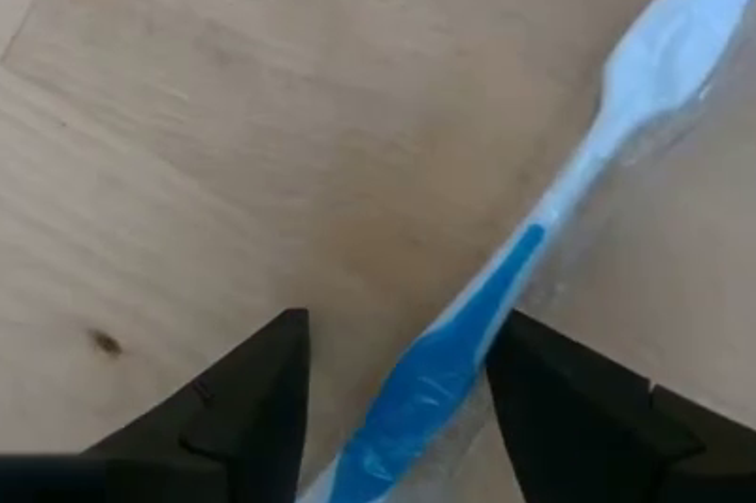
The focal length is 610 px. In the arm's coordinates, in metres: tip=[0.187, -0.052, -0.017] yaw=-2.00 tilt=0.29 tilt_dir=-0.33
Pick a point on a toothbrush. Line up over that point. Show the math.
Toothbrush: at (525, 262)
Spot straight below the gripper: (397, 328)
Gap right in the picture: about 0.021 m
Gap up in the picture: about 0.013 m
Picture right, in the arm's axes = (cos(yaw), sin(yaw)) = (cos(-2.00), sin(-2.00)) = (-0.416, -0.909)
Picture up, in the arm's axes = (-sin(yaw), cos(yaw)) = (0.909, -0.416)
Move = gap right * picture right + gap up * picture up = 0.021 * (-0.416, -0.909) + 0.013 * (0.909, -0.416) = (0.003, -0.024) m
New position = tip + move = (0.187, -0.052) + (0.003, -0.024) = (0.190, -0.076) m
Length of the move = sqrt(0.003^2 + (-0.024)^2) = 0.024 m
Lined up before moving (within 0.02 m)? 0.024 >= 0.02, so no
